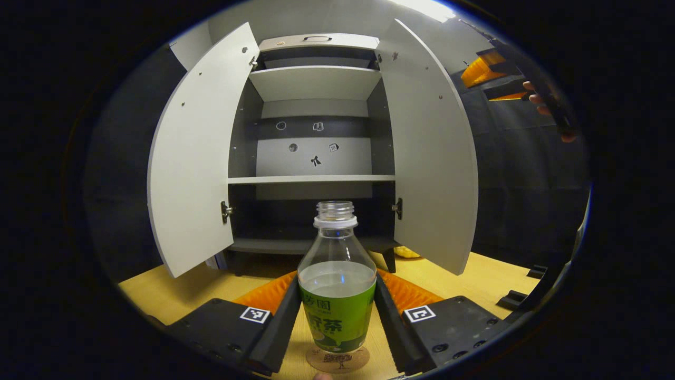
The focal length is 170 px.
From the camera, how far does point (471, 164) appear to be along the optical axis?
0.19m

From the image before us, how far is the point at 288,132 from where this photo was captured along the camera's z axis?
0.66 meters

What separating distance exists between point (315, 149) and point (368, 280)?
64.3 centimetres

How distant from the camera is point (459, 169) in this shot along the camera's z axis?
0.22 metres

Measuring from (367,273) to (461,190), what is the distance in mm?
216

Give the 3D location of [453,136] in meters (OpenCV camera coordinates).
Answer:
(0.196, -0.106, 0.218)

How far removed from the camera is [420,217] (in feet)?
1.07

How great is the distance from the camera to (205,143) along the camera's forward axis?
28.1cm

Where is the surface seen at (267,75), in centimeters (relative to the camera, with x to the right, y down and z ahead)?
(-26.1, -50.5, 45.4)

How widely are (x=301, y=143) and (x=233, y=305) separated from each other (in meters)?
0.68

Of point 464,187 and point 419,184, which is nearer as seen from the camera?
point 464,187

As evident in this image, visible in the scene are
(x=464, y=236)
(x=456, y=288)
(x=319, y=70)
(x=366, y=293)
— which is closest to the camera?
(x=366, y=293)

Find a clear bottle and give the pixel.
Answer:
[336, 279]

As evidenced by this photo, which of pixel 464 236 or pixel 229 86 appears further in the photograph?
pixel 229 86

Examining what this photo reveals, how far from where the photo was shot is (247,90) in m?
0.45

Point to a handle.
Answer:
(316, 39)

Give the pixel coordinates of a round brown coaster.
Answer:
[337, 360]

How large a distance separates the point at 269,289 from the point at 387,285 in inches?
3.74

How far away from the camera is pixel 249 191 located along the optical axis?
21.86 inches

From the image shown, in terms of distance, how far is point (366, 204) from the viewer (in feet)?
2.20
